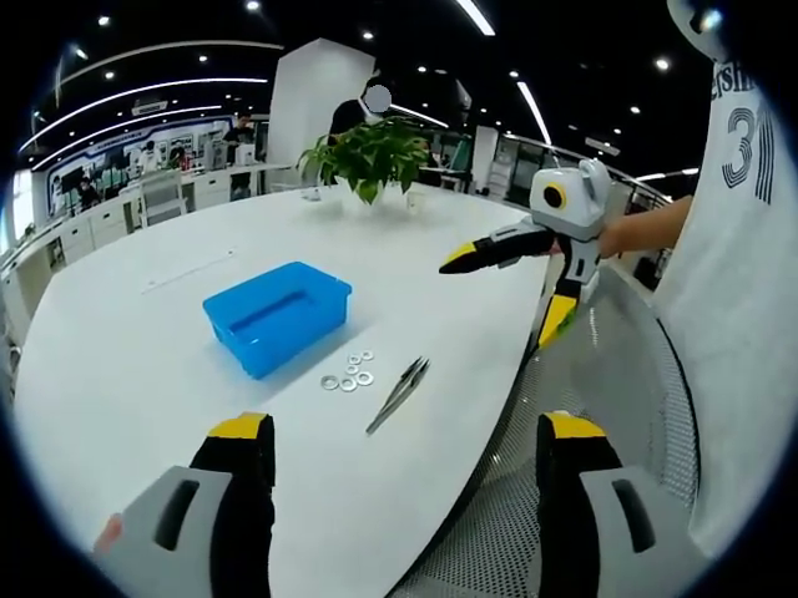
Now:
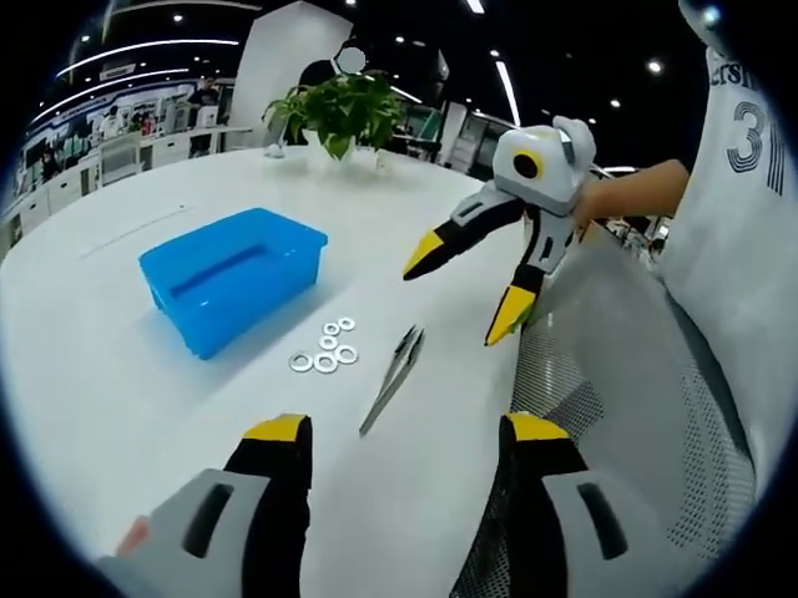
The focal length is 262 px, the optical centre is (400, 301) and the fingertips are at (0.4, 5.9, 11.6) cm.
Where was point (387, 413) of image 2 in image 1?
[390, 423]
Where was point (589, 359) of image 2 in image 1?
[583, 379]
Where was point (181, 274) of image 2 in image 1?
[238, 315]
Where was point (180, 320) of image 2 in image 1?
[238, 350]
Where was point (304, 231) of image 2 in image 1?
[334, 282]
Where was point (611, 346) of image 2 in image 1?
[601, 369]
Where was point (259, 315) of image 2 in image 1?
[300, 348]
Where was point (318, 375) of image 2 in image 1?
[341, 393]
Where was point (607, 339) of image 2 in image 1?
[599, 362]
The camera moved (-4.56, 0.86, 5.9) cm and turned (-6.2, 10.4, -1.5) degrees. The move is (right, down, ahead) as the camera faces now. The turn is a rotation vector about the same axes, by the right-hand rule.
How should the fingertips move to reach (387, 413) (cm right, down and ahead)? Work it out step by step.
Same point in image 1: (390, 423)
Lens distortion: small
With the camera's turn undone = (390, 423) rotated by (6.2, -10.4, 1.5) degrees = (340, 392)
Parallax in x = 340 − 387 = -47 px
Pixels from centre = 340 − 400 = -60 px
Depth = (focal length × move right − pixels from centre × move ahead) / parallax = (262 × (-4.56) − (-60) × 5.9) / (-47) = (-1194.72 − (-354)) / (-47) = -840.72 / (-47) = 17.9 cm
Right of the camera ≈ -0.9 cm
Down from the camera ≈ 8.2 cm
Offset = (right, down, depth) − fingertips = (-0.9, 8.2, 17.9) − (0.4, 5.9, 11.6) = (-1.3, 2.3, 6.3) cm
Would the fingertips close on that exact spot? no
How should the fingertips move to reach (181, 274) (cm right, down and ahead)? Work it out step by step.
Same point in image 1: (238, 315)
Lens distortion: too large to triangulate
Estimated depth ≈ 20.0 cm
Right of the camera ≈ -22.6 cm
Down from the camera ≈ -2.8 cm
Offset = (right, down, depth) − fingertips = (-22.6, -2.8, 20.0) − (0.4, 5.9, 11.6) = (-23.0, -8.7, 8.4) cm
Would the fingertips close on that exact spot? no
